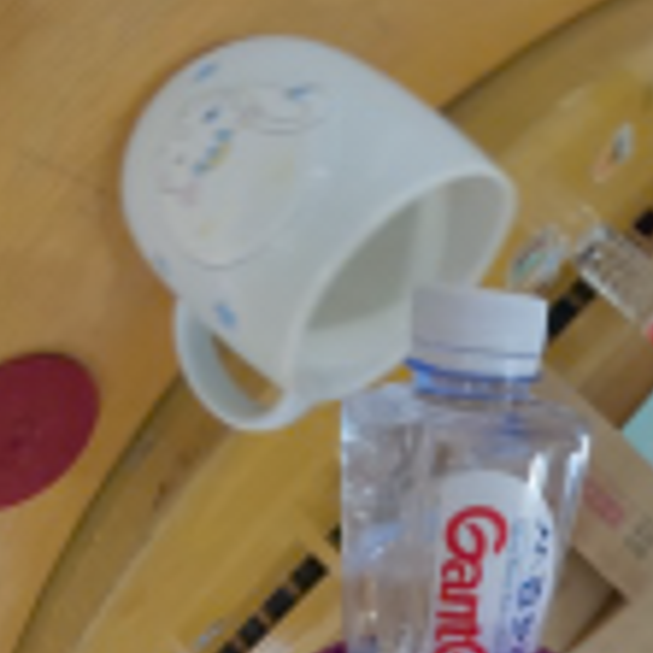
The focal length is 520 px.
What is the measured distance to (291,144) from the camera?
0.349ft

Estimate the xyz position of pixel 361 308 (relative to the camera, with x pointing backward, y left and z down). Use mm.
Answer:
(-172, -11, -6)

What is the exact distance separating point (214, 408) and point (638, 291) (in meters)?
0.44

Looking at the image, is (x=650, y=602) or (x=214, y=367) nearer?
(x=214, y=367)

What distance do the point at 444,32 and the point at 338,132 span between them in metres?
0.15

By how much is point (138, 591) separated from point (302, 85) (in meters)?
0.29

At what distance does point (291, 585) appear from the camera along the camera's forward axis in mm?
709

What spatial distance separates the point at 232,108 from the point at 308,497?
383 millimetres

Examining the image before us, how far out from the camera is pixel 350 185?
10.0 cm

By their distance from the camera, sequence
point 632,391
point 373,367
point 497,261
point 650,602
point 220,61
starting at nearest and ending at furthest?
1. point 220,61
2. point 373,367
3. point 497,261
4. point 650,602
5. point 632,391

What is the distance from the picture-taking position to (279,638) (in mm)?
671

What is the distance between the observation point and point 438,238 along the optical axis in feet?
0.54

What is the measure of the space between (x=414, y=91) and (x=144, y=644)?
0.43 meters

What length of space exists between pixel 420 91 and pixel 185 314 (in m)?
0.15

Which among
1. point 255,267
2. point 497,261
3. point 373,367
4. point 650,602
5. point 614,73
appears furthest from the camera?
point 650,602

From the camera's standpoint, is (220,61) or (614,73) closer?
(220,61)

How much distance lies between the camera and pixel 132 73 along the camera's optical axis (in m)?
0.13

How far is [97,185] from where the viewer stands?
155 mm

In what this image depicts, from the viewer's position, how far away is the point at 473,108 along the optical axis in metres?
0.25

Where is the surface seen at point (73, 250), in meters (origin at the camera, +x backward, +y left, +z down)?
(-0.165, 0.090, -0.031)

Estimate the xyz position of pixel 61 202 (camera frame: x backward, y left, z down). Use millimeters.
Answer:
(-148, 88, -45)

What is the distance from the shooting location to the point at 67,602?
261mm
